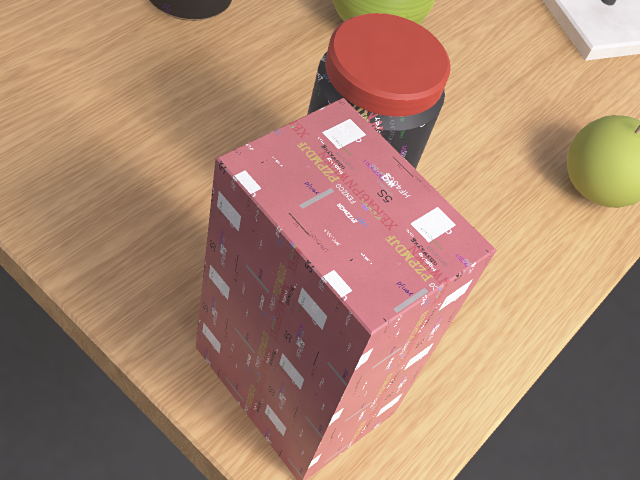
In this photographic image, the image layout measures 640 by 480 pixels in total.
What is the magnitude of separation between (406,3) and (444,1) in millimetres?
104

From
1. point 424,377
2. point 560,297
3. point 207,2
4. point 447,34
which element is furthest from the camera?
point 447,34

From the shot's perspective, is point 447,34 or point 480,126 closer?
point 480,126

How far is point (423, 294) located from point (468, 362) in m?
0.19

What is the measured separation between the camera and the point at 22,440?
1.04 metres

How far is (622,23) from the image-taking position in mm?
659

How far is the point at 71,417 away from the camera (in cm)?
106.6

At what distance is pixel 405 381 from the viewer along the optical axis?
0.39 m

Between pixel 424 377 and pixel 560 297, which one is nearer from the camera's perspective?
pixel 424 377

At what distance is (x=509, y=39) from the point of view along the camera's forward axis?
0.65 metres

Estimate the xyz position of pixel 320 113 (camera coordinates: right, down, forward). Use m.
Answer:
(0.000, -0.053, 0.334)

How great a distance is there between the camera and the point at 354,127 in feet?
1.09

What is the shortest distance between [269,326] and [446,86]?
31.9cm

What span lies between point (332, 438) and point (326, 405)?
43 mm

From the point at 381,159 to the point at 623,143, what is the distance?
0.26 m

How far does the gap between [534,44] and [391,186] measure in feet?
1.26

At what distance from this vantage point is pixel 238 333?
0.38 meters

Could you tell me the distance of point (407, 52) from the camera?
39.4cm

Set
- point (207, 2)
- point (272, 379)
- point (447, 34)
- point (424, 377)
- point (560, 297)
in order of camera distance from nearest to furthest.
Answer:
1. point (272, 379)
2. point (424, 377)
3. point (560, 297)
4. point (207, 2)
5. point (447, 34)

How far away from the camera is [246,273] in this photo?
0.34 m

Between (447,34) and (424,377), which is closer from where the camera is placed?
(424,377)

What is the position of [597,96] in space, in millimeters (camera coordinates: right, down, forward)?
(216, -112, 623)

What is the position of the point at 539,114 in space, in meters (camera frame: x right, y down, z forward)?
(0.165, -0.094, 0.600)
